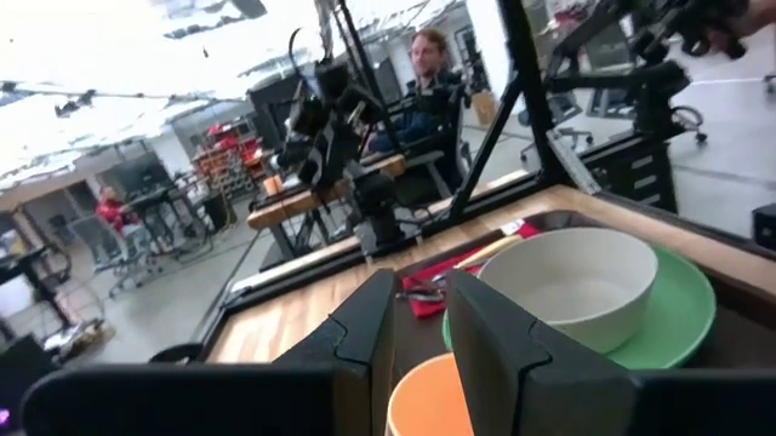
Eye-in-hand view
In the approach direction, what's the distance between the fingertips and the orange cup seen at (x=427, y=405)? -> About 5.6 in.
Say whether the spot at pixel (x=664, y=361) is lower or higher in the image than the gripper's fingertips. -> Lower.
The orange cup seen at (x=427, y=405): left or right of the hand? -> Right.
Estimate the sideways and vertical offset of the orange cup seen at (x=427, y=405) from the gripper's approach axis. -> Right by 0.7 in; down by 7.3 in.
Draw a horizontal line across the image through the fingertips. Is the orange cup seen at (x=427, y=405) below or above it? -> Below.
